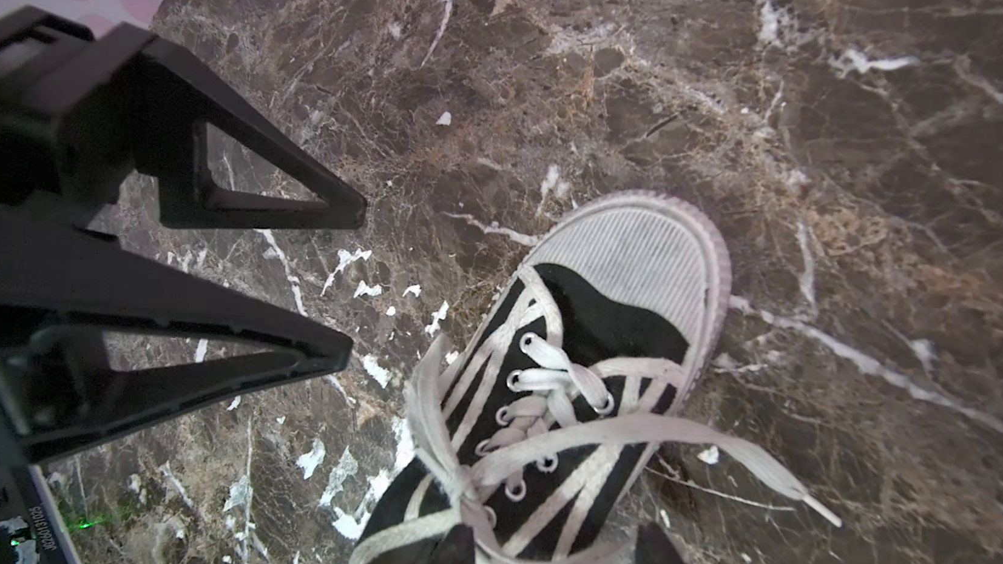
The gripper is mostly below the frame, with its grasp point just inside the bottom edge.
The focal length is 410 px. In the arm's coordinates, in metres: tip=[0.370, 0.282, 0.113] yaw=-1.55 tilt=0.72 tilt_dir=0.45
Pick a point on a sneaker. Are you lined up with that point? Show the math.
Sneaker: pixel (541, 423)
Going straight down, the gripper lands at: (603, 491)
Error right in the image ≈ -0.025 m
Error up in the image ≈ 0.023 m
Image right, in the arm's axes = (cos(yaw), sin(yaw)) = (cos(-1.55), sin(-1.55)) = (0.021, -1.000)
Image up, in the arm's axes = (-sin(yaw), cos(yaw)) = (1.000, 0.021)
Move = error right × image right + error up × image up = -0.025 × (0.021, -1.000) + 0.023 × (1.000, 0.021) = (0.022, 0.025) m
Goal = tip + move = (0.370, 0.282) + (0.022, 0.025) = (0.392, 0.307) m
Length of the move = √(0.022² + 0.025²) = 0.033 m
Lined up (within 0.02 m)? 0.033 ≥ 0.02, so no
